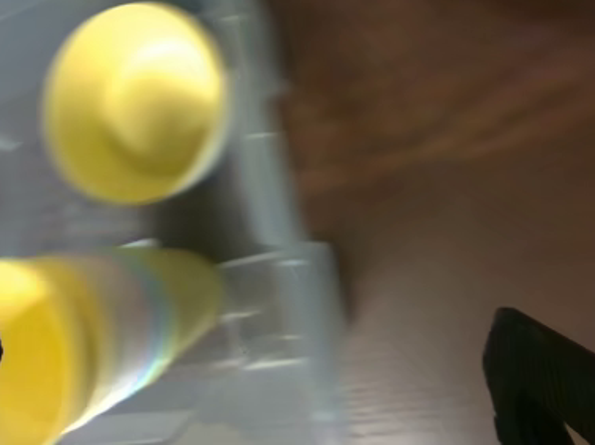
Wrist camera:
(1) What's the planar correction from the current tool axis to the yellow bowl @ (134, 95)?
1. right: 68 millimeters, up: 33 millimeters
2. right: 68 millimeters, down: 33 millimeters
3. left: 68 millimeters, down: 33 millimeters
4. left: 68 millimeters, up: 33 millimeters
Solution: 3
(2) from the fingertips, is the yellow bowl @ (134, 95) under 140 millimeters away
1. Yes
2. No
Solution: 2
